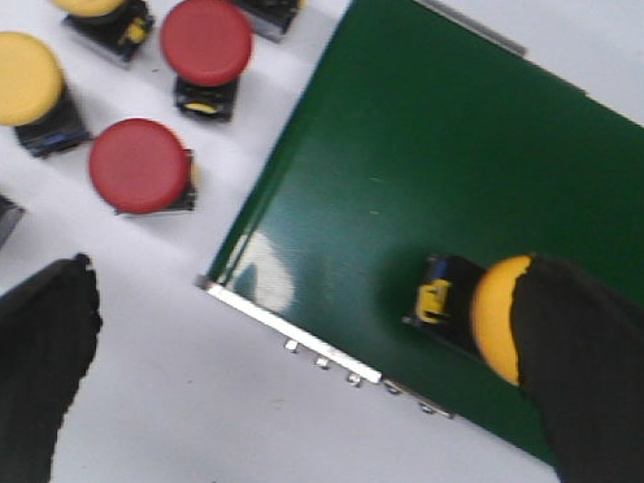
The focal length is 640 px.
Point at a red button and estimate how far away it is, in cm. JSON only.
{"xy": [205, 33], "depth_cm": 26.1}
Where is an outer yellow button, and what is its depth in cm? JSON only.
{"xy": [9, 72], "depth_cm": 24.8}
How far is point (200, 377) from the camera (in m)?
0.309
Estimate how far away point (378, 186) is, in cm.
26.5
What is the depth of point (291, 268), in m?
0.254
